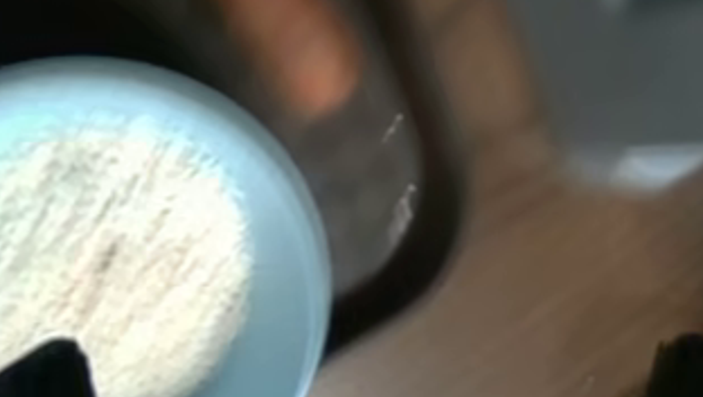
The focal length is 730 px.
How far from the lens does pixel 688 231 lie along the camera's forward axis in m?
0.310

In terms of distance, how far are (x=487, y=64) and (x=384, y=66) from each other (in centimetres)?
4.3

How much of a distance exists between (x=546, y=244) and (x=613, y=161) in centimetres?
4.6

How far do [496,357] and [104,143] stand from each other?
0.541ft

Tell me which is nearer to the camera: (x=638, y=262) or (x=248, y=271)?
(x=248, y=271)

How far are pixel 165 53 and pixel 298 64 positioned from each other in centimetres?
4.2

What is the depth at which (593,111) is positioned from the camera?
0.806 ft

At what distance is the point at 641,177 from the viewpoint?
257mm

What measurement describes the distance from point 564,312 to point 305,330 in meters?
0.132

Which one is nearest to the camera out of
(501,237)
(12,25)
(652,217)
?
(12,25)

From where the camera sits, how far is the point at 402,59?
9.46 inches

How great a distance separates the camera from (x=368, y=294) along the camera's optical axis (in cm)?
25.0

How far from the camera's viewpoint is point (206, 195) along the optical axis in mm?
211

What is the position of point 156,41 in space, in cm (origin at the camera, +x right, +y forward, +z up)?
(-5.8, 21.4, 4.7)

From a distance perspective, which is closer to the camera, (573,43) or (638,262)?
(573,43)

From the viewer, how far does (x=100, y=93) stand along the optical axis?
19.6 cm

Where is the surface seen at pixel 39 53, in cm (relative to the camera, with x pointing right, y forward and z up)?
(-8.7, 20.3, 4.1)

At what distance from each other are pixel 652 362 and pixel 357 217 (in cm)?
15.3

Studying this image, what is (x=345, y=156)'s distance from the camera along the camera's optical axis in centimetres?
24.3

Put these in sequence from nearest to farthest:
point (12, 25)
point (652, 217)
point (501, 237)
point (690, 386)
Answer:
point (690, 386) < point (12, 25) < point (501, 237) < point (652, 217)

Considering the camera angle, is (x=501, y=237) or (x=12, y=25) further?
(x=501, y=237)

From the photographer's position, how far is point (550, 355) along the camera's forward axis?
0.956 feet

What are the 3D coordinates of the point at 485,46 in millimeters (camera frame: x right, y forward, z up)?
(49, 260, 55)
